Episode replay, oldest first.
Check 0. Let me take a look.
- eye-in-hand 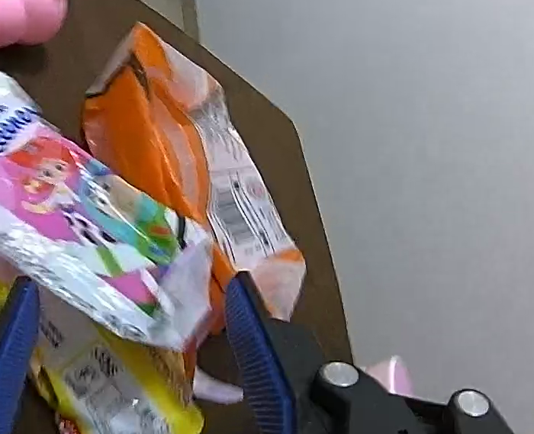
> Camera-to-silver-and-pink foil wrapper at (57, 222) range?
The silver-and-pink foil wrapper at (57, 222) is at a depth of 11.9 centimetres.
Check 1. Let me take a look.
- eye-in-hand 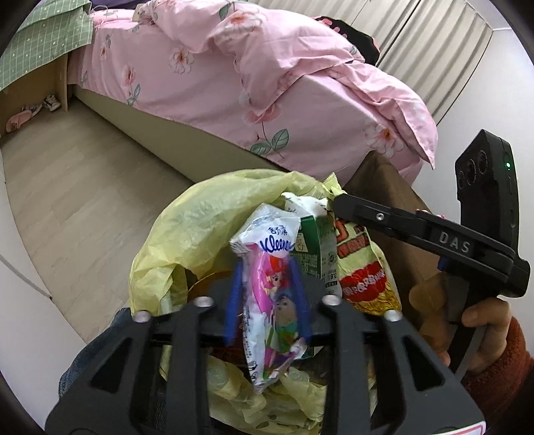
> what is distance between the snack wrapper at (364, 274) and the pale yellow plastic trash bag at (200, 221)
distance from the snack wrapper at (364, 274) to the pale yellow plastic trash bag at (200, 221) is roughly 12.1 centimetres
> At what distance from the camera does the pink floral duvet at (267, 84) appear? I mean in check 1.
The camera is separated from the pink floral duvet at (267, 84) by 38.3 centimetres.
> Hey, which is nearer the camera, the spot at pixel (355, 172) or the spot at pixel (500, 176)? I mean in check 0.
Of the spot at pixel (355, 172) and the spot at pixel (500, 176), the lower depth value goes to the spot at pixel (500, 176).
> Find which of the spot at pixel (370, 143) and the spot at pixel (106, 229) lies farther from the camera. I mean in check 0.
For the spot at pixel (370, 143) versus the spot at pixel (106, 229), the deeper object is the spot at pixel (370, 143).
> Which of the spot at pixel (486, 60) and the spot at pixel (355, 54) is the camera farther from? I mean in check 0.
Measured from the camera, the farther of the spot at pixel (486, 60) and the spot at pixel (355, 54) is the spot at pixel (355, 54).
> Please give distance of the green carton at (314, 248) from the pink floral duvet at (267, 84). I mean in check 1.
The distance separating the green carton at (314, 248) and the pink floral duvet at (267, 84) is roughly 38.4 centimetres.
